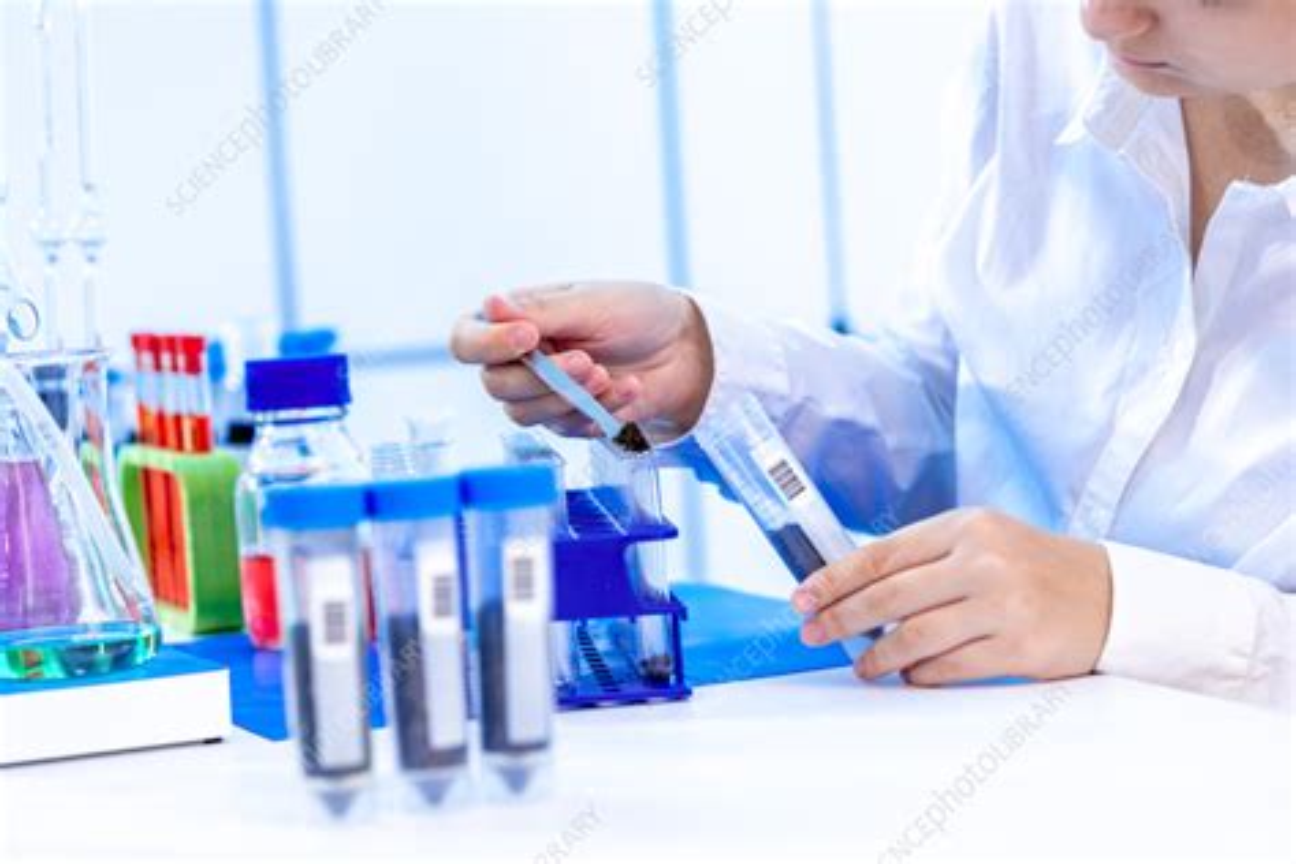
* **the blue bottle cap located at (299, 384) span (metres):** 0.05
* **the test tube with white label located at (324, 632) long side (metres):** 0.12
* **the test tube with white label located at (324, 632) width (metres):** 0.03
